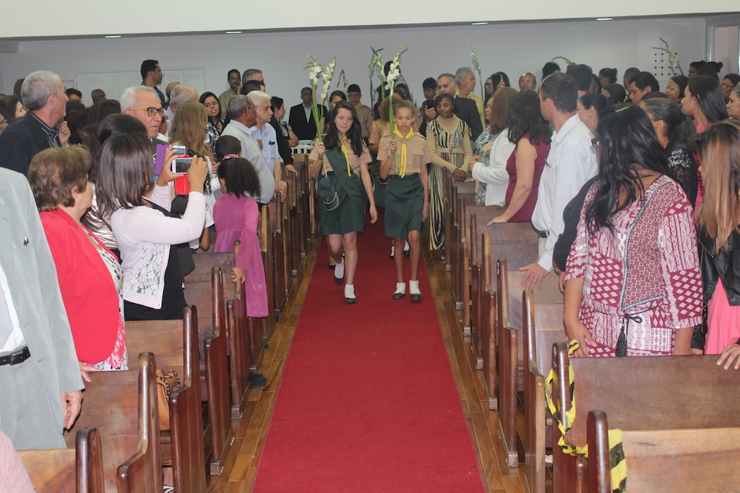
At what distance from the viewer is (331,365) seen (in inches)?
166

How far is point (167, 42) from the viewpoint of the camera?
10711 mm

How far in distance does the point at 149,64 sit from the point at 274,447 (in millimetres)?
5316

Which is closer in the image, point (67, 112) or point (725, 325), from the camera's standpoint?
point (725, 325)

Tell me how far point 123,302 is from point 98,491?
1247 mm

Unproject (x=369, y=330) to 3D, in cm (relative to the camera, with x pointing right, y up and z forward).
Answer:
(0, -60, 481)

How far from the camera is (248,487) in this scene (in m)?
2.88

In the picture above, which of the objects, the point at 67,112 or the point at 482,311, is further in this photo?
the point at 67,112

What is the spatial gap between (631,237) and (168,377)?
173cm

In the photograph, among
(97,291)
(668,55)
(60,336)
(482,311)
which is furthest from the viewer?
(668,55)

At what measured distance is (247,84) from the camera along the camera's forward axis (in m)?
6.61

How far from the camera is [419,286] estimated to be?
19.1 ft

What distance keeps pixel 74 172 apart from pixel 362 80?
29.4 feet

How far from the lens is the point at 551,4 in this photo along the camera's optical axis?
7.46 meters

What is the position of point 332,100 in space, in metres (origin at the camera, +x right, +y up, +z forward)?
(-0.41, 1.63, 7.50)

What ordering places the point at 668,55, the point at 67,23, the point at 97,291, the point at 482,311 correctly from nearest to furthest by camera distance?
1. the point at 97,291
2. the point at 482,311
3. the point at 67,23
4. the point at 668,55

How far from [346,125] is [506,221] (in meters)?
1.61

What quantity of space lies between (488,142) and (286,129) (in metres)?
3.08

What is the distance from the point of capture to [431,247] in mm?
6812

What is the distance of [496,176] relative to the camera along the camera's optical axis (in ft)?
14.1

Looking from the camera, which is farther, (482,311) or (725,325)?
(482,311)

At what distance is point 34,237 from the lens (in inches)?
70.1

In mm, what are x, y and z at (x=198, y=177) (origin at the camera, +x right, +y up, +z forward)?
(-727, 294, 2850)
